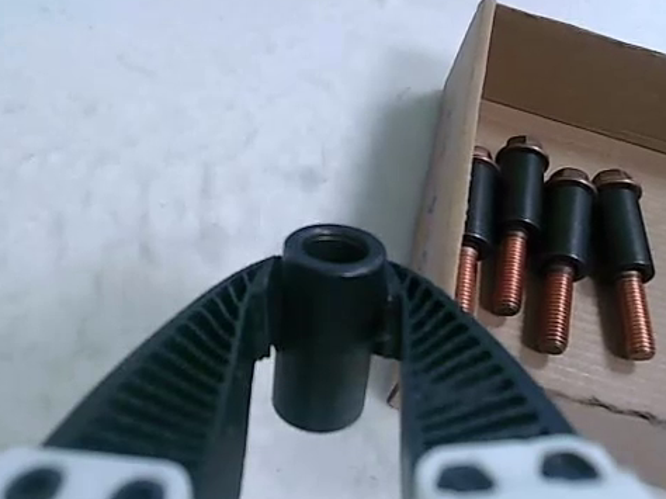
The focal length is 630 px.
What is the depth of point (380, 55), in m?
0.297
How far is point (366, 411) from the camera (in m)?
0.192
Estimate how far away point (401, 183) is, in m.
0.250
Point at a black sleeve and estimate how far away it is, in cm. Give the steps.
Location: (321, 377)
Opposite edges: (335, 225), (335, 430)
Apparent size = 430 - 225 = 205 px
Physical size ≈ 4.4 cm
Depth = focal length × physical size / apparent size = 630 × 4.4 / 205 = 13.5 cm
